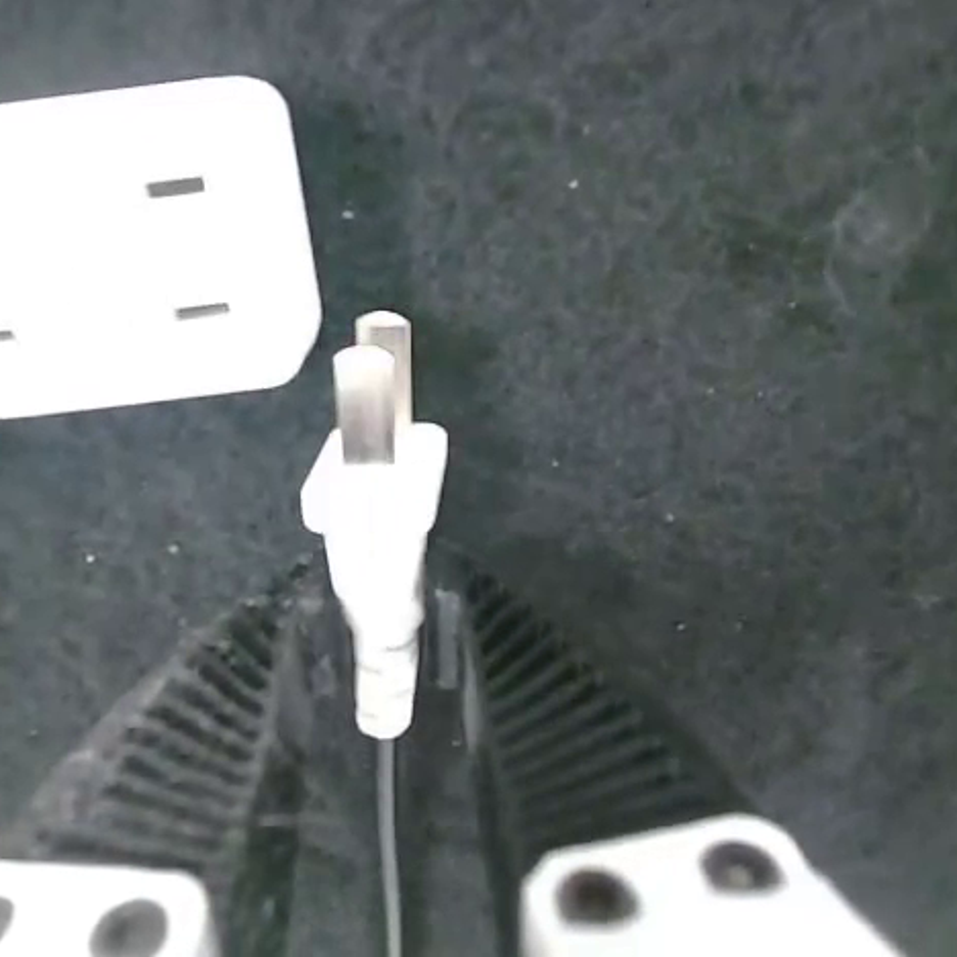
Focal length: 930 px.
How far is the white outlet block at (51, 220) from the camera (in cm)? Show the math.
Real span ≈ 3.0 cm
Edge pixels: (37, 100), (74, 409)
Apparent span = √((74 − 37)² + (409 − 100)²) = 311 px
Depth = focal length × real span ÷ apparent span = 930 × 3.0 ÷ 311 = 9.0 cm
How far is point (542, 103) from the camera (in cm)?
10.5
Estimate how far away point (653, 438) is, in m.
0.120
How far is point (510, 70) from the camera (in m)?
0.103
